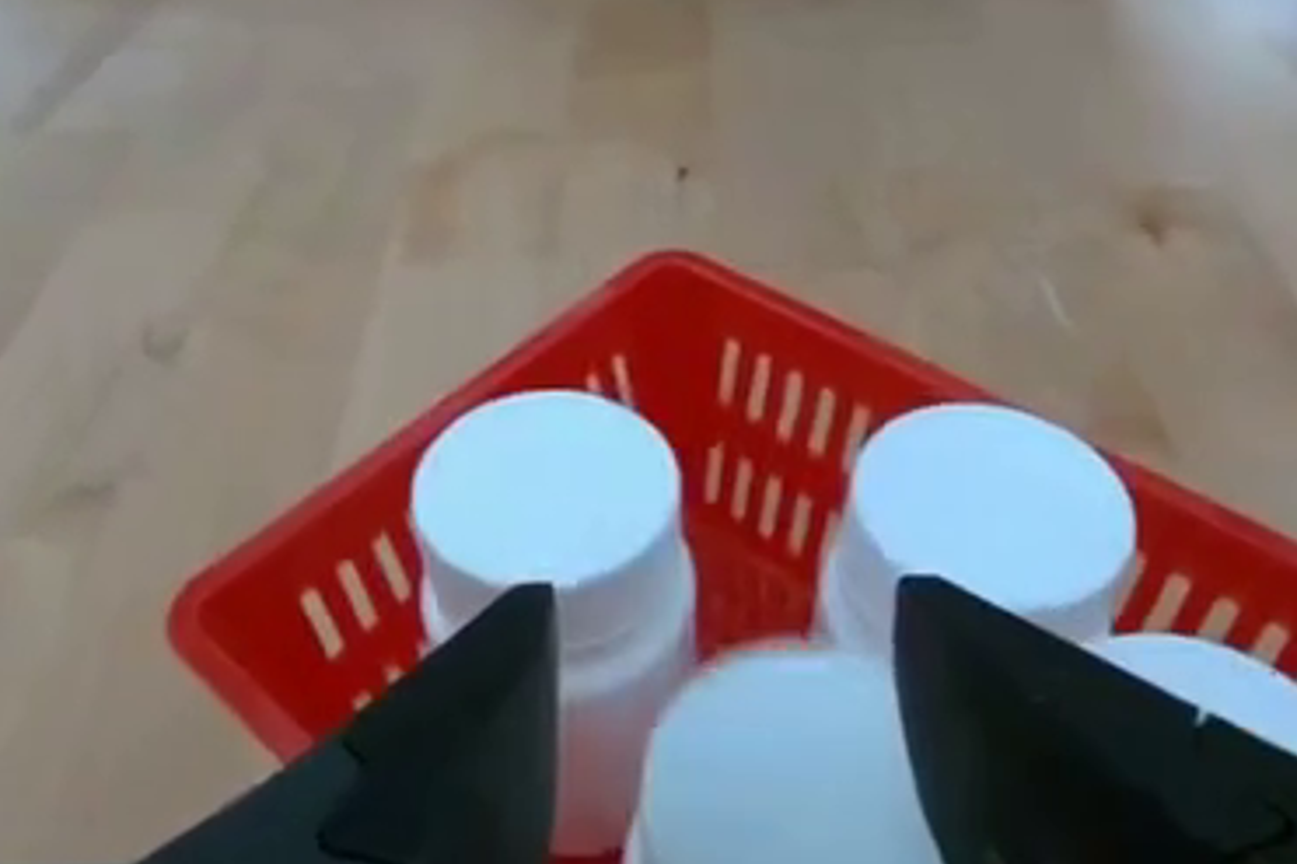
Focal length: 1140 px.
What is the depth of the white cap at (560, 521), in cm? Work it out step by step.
Physical span ~ 3.5 cm
Opposite edges: (414, 521), (679, 521)
Span in pixels = 679 - 414 = 265 px
Depth = focal length * physical span / span in pixels = 1140 * 3.5 / 265 = 15.1 cm
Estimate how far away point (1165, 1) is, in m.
0.395
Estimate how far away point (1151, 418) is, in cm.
25.4
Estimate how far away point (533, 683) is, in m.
0.086
